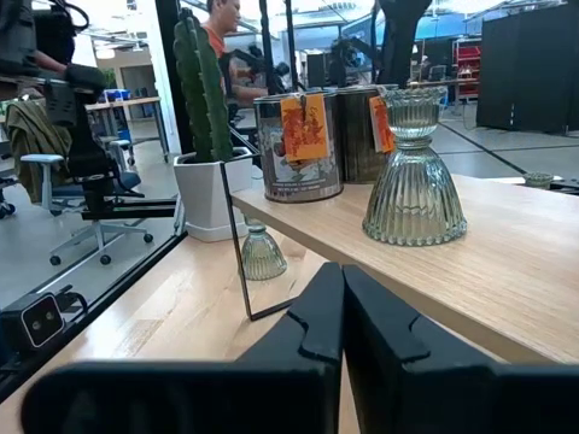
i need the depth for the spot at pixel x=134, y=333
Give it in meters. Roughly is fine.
0.45 meters.

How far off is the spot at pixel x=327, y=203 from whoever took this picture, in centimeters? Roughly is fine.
34 centimeters.

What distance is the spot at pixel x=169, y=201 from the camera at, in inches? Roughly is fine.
34 inches.

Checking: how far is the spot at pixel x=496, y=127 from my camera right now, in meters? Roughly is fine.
5.01 meters.

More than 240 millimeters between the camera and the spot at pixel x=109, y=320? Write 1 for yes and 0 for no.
1

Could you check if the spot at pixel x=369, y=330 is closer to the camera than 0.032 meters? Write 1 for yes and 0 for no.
0

